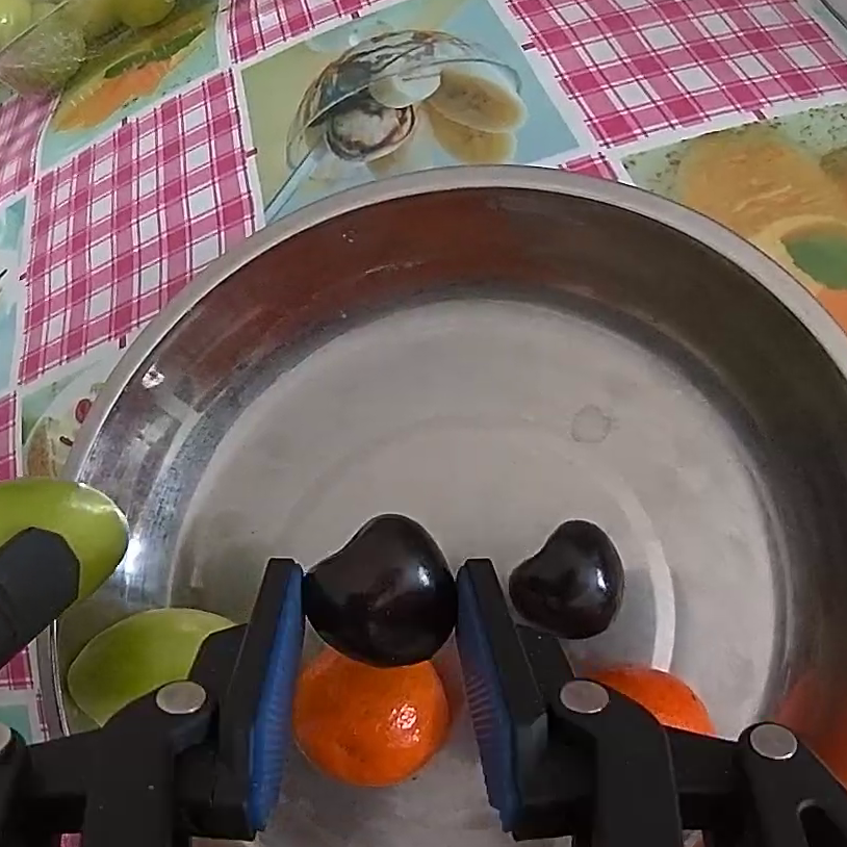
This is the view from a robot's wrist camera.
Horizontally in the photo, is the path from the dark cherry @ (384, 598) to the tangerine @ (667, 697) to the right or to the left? Right.
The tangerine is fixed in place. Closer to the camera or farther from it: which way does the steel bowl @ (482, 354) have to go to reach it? Closer.
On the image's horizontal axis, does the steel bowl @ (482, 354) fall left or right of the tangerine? Left.
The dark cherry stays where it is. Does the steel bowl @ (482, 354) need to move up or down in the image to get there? Down.
